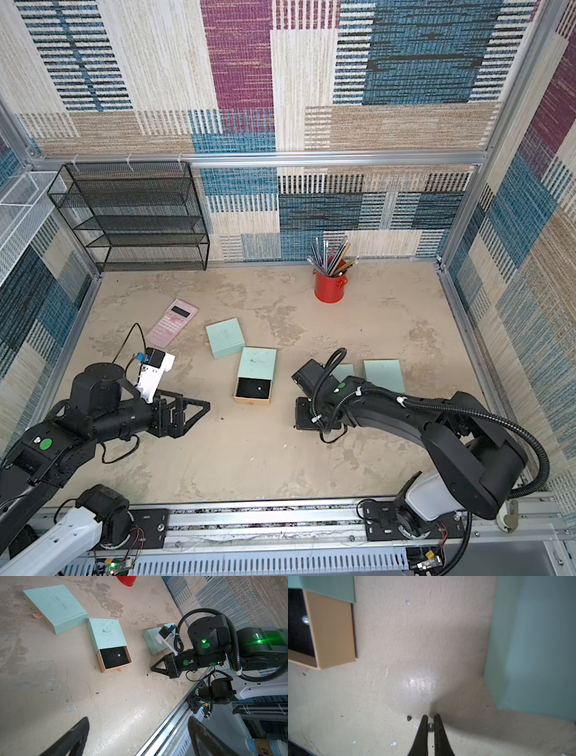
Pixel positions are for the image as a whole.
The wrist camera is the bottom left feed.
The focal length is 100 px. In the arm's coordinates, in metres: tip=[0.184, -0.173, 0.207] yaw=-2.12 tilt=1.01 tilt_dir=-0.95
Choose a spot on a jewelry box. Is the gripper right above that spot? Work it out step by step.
Jewelry box: at (107, 633)
Spot straight below the gripper: (98, 715)
Error right in the image ≈ -0.013 m (as if seen from straight overhead; perspective puts the point's pixel right of the landing spot)
Error up in the image ≈ 0.191 m
Image right, in the arm's axes = (cos(yaw), sin(yaw)) = (cos(-2.12), sin(-2.12)) = (-0.522, -0.853)
Image up, in the arm's axes = (-sin(yaw), cos(yaw)) = (0.853, -0.522)
Move = error right · image right + error up · image up = -0.013 · (-0.522, -0.853) + 0.191 · (0.853, -0.522) = (0.170, -0.089) m
Goal = tip + move = (0.184, -0.173) + (0.170, -0.089) = (0.354, -0.262) m
Length of the move = √(0.170² + (-0.089)²) = 0.192 m
Lined up (within 0.02 m)? 0.192 ≥ 0.02, so no
